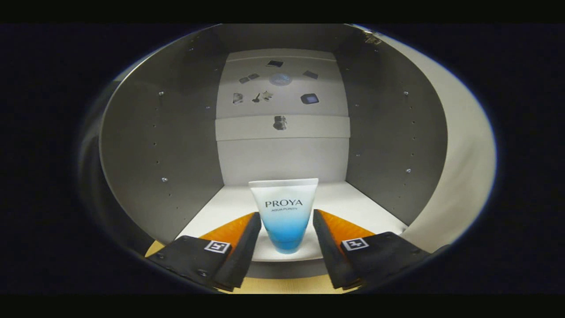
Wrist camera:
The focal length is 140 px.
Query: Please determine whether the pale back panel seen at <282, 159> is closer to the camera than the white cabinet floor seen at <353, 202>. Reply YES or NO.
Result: NO
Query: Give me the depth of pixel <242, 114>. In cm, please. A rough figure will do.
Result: 39 centimetres
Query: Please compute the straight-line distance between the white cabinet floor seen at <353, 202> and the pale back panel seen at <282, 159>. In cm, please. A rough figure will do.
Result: 24 centimetres
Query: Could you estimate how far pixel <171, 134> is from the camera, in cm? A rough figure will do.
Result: 19 centimetres
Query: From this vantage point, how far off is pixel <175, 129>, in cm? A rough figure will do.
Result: 20 centimetres
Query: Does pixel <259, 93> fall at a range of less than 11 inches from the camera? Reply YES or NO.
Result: NO
